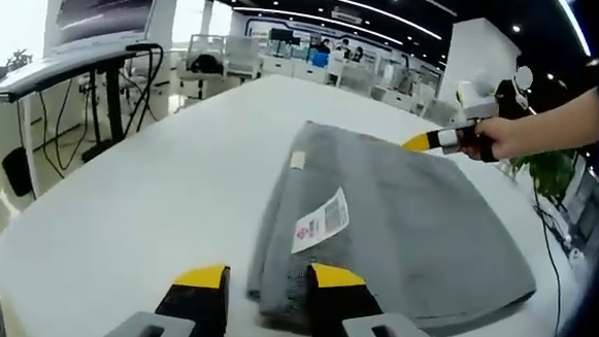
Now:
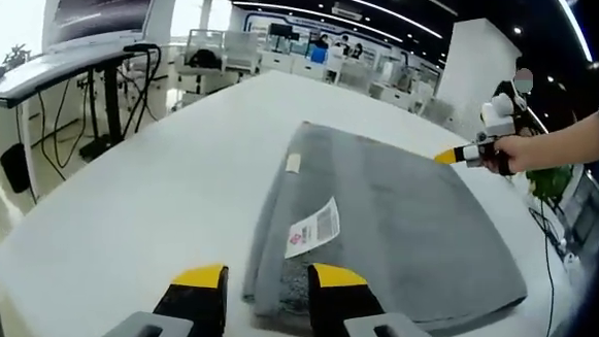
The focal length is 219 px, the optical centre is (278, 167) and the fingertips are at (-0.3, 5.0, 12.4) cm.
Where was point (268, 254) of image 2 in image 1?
[274, 250]
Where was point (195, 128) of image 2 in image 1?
[196, 129]
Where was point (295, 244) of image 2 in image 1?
[302, 238]
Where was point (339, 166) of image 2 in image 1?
[344, 164]
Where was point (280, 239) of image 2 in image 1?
[286, 234]
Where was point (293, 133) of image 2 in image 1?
[296, 133]
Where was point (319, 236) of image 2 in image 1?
[327, 228]
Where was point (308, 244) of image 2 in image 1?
[316, 237]
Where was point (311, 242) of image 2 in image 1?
[319, 235]
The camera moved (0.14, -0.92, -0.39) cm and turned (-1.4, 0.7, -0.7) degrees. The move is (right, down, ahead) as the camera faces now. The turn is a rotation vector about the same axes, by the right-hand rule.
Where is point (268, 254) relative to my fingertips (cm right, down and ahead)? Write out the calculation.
In image 1: (274, 250)
Lens distortion: too large to triangulate
Depth by eye ~ 15.2 cm
Right of the camera ~ -0.7 cm
Down from the camera ~ 6.4 cm
From the fingertips = (right, down, depth) - fingertips = (-0.7, 6.4, 15.2) - (-0.3, 5.0, 12.4) = (-0.4, 1.4, 2.8) cm
Between the fingers? no
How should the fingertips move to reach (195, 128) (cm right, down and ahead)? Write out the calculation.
In image 1: (196, 129)
Lens distortion: small
Without the rotation = (196, 129) rotated by (1.4, -0.7, 0.7) degrees = (193, 122)
Shift in y = 122 - 128 = -6 px, too small to triangulate
Depth by eye ~ 31.1 cm
Right of the camera ~ -12.5 cm
Down from the camera ~ -5.9 cm
From the fingertips = (right, down, depth) - fingertips = (-12.5, -5.9, 31.1) - (-0.3, 5.0, 12.4) = (-12.2, -10.9, 18.7) cm
Between the fingers? no
